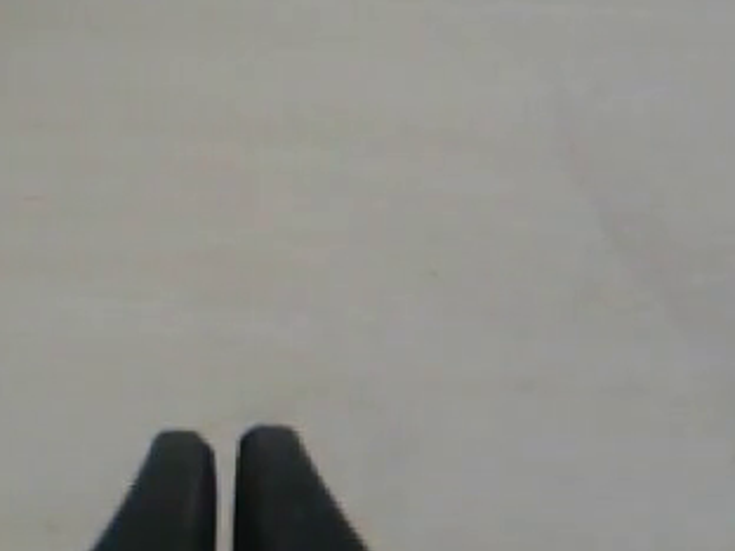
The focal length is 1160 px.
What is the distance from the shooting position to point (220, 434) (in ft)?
1.13

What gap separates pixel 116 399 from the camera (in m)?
0.35

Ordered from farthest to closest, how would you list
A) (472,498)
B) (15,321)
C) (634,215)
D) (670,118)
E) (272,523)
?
(670,118)
(634,215)
(15,321)
(472,498)
(272,523)

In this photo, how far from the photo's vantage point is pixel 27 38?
1.676 feet

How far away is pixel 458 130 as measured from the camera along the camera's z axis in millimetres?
482

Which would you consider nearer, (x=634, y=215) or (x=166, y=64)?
(x=634, y=215)

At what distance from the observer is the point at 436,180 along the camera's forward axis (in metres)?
0.45

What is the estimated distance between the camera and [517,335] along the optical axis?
389 mm

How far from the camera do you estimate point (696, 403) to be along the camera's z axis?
0.37 m

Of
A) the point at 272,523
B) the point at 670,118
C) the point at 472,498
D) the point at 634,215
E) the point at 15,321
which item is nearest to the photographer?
the point at 272,523

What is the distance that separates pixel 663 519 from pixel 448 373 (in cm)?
7.4

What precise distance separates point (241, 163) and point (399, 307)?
98mm

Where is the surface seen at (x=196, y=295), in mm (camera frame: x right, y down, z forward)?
(-57, 7, 389)

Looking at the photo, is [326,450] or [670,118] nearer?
[326,450]

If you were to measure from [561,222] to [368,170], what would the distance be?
0.246 ft

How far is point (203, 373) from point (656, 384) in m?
0.14

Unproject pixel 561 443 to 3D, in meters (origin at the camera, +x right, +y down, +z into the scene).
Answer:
(0.056, 0.049, 0.355)

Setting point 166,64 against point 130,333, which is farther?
point 166,64

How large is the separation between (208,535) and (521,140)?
39.9 cm

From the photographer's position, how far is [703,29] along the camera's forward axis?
1.857 feet

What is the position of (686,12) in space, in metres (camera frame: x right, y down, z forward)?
(0.153, -0.127, 0.578)

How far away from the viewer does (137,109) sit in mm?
474
